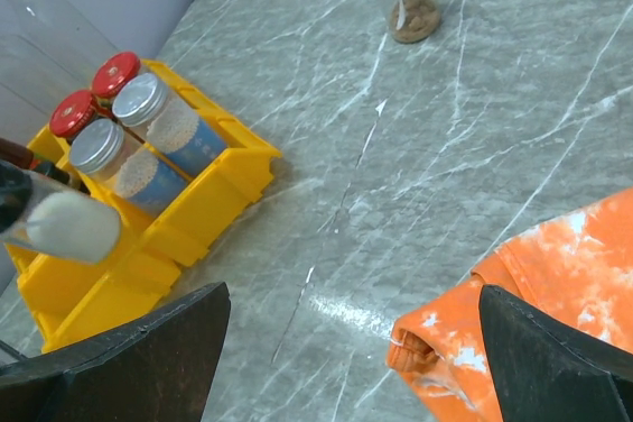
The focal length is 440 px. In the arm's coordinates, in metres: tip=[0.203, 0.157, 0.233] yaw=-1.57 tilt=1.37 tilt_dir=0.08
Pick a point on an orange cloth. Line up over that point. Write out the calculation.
Orange cloth: at (623, 267)
Spot straight below the gripper: (465, 381)
Offset right in the picture: about 0.112 m
Offset up in the picture: about 0.069 m
Picture right, in the arm's axes = (cos(yaw), sin(yaw)) = (cos(-1.57), sin(-1.57)) = (0.001, -1.000)
Picture up, in the arm's axes = (-sin(yaw), cos(yaw)) = (1.000, 0.001)
Move = offset right * picture right + offset up * picture up = 0.112 * (0.001, -1.000) + 0.069 * (1.000, 0.001) = (0.069, -0.112) m
New position = tip + move = (0.203, 0.157) + (0.069, -0.112) = (0.272, 0.045) m
Distance to move = sqrt(0.069^2 + (-0.112)^2) = 0.132 m
Lined up already (within 0.02 m)? 0.132 >= 0.02, so no
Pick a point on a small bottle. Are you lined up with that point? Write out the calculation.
Small bottle: at (148, 107)
Spot straight below the gripper: (465, 381)
Offset right in the picture: about -0.261 m
Offset up in the picture: about 0.257 m
Picture right, in the arm's axes = (cos(yaw), sin(yaw)) = (cos(-1.57), sin(-1.57)) = (0.001, -1.000)
Picture up, in the arm's axes = (-sin(yaw), cos(yaw)) = (1.000, 0.001)
Move = offset right * picture right + offset up * picture up = -0.261 * (0.001, -1.000) + 0.257 * (1.000, 0.001) = (0.257, 0.261) m
New position = tip + move = (0.203, 0.157) + (0.257, 0.261) = (0.460, 0.418) m
Distance to move = sqrt(0.257^2 + 0.261^2) = 0.366 m
Lined up (within 0.02 m)? 0.366 >= 0.02, so no
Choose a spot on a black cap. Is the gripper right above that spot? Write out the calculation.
Black cap: at (16, 181)
Spot straight below the gripper: (465, 381)
Offset right in the picture: about -0.297 m
Offset up in the picture: about 0.142 m
Picture right, in the arm's axes = (cos(yaw), sin(yaw)) = (cos(-1.57), sin(-1.57)) = (0.001, -1.000)
Picture up, in the arm's axes = (-sin(yaw), cos(yaw)) = (1.000, 0.001)
Move = offset right * picture right + offset up * picture up = -0.297 * (0.001, -1.000) + 0.142 * (1.000, 0.001) = (0.142, 0.297) m
New position = tip + move = (0.203, 0.157) + (0.142, 0.297) = (0.345, 0.454) m
Distance to move = sqrt(0.142^2 + 0.297^2) = 0.329 m
Lined up (within 0.02 m)? 0.329 >= 0.02, so no
